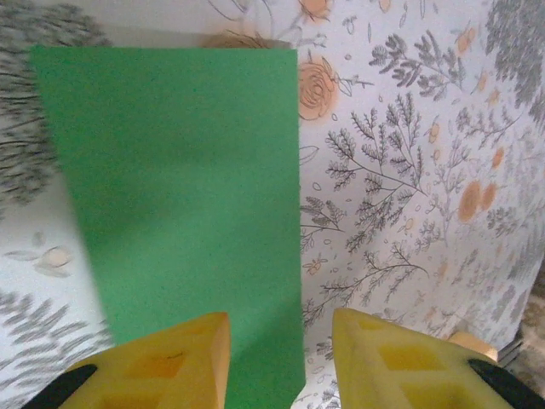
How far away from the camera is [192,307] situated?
14.5 cm

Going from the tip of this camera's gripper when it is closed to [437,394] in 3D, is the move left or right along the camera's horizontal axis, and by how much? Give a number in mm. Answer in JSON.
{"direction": "right", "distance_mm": 27}

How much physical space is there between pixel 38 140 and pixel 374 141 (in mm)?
163

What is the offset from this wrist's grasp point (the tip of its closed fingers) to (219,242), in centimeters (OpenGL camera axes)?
(-2.6, 1.8, -5.2)

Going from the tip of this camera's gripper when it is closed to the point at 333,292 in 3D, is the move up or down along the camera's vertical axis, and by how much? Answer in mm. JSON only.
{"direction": "down", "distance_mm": 22}

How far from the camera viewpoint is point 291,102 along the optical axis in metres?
0.151

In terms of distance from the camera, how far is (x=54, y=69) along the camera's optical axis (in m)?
0.096

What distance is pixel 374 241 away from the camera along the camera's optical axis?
8.85 inches

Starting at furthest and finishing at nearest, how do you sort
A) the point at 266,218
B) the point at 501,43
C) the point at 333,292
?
the point at 501,43
the point at 333,292
the point at 266,218

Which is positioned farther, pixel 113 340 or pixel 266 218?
pixel 266 218

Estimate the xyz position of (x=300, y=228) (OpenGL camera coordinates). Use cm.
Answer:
(1.3, -1.3, -17.8)

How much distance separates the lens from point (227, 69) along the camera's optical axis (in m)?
0.127

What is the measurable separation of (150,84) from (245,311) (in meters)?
0.111

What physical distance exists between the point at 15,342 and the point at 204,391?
86mm

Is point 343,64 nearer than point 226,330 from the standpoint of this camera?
No

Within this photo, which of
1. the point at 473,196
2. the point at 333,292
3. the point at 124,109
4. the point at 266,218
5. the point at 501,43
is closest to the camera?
the point at 124,109

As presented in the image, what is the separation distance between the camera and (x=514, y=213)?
389mm

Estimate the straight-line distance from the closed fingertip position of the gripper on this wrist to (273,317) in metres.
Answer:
0.091

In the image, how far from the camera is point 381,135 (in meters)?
0.198

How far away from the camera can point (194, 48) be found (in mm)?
117

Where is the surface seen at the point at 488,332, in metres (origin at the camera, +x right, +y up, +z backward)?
(0.301, -0.180, -0.463)

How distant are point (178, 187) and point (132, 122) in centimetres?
2.9

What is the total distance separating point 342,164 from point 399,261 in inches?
4.38

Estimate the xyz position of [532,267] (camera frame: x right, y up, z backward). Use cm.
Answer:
(40.4, -9.9, -51.5)

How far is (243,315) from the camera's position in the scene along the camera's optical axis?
6.51 inches

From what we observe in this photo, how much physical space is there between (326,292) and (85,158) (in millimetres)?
155

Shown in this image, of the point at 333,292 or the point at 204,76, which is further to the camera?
the point at 333,292
